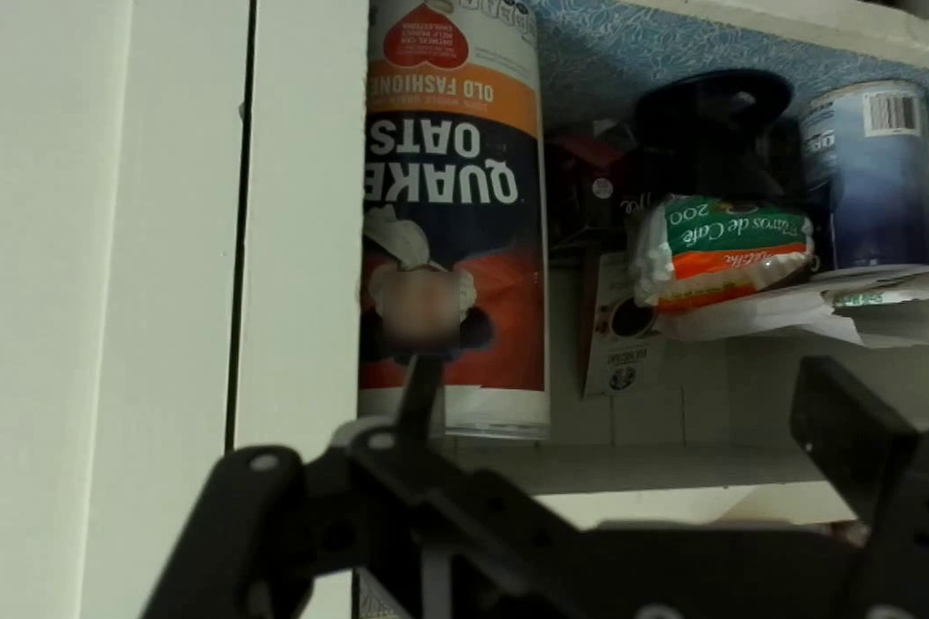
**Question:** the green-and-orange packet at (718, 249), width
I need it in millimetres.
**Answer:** It measures about 116 millimetres.

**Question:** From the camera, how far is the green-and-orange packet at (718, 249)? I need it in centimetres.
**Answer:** The camera is 42.2 centimetres from the green-and-orange packet at (718, 249).

